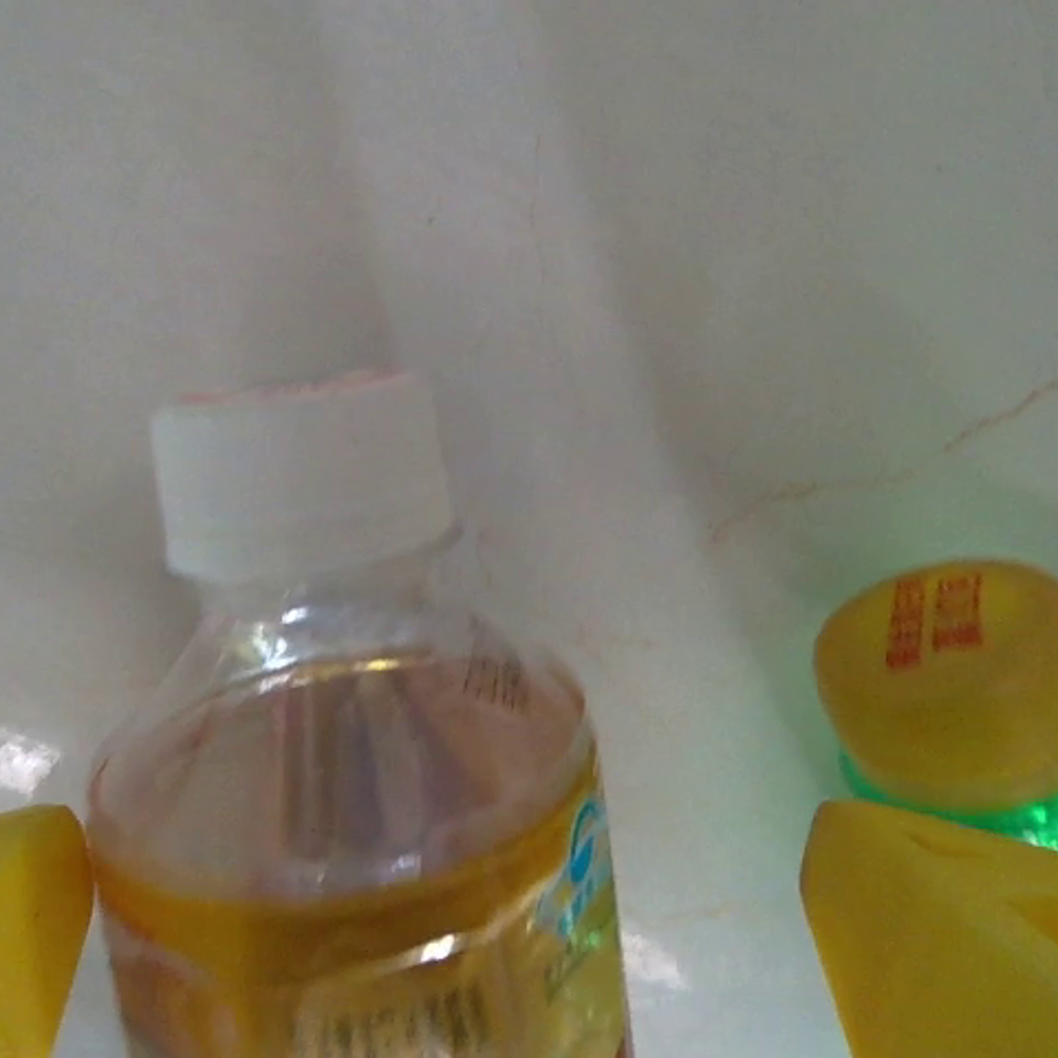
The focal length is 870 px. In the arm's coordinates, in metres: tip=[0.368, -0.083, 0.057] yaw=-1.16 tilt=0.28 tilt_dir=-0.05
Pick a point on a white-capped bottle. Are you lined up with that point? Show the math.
White-capped bottle: pixel (353, 818)
Spot straight below the gripper: (445, 850)
Error right in the picture ≈ -0.009 m
Error up in the picture ≈ 0.009 m
Picture right, in the arm's axes = (cos(yaw), sin(yaw)) = (cos(-1.16), sin(-1.16)) = (0.399, -0.917)
Picture up, in the arm's axes = (-sin(yaw), cos(yaw)) = (0.917, 0.399)
Move = error right × picture right + error up × picture up = -0.009 × (0.399, -0.917) + 0.009 × (0.917, 0.399) = (0.005, 0.012) m
New position = tip + move = (0.368, -0.083) + (0.005, 0.012) = (0.373, -0.071) m
Length of the move = √(0.005² + 0.012²) = 0.013 m
Lined up (within 0.02 m)? 0.013 < 0.02, so yes
